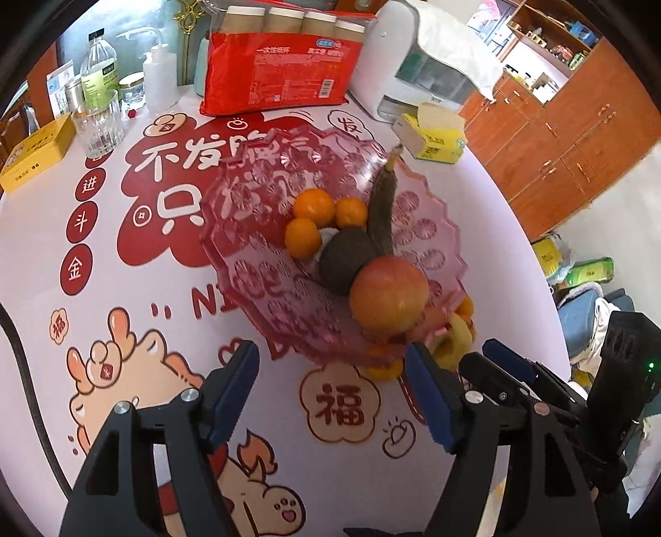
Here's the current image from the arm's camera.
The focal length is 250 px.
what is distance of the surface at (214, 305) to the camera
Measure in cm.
22.7 centimeters.
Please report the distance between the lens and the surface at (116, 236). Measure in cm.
21.2 centimeters.
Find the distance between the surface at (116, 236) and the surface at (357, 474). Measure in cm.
36.7 centimeters.
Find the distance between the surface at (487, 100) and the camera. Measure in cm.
130.7 centimeters.
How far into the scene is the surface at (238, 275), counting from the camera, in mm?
185 millimeters.
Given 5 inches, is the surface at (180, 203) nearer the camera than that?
Nope.
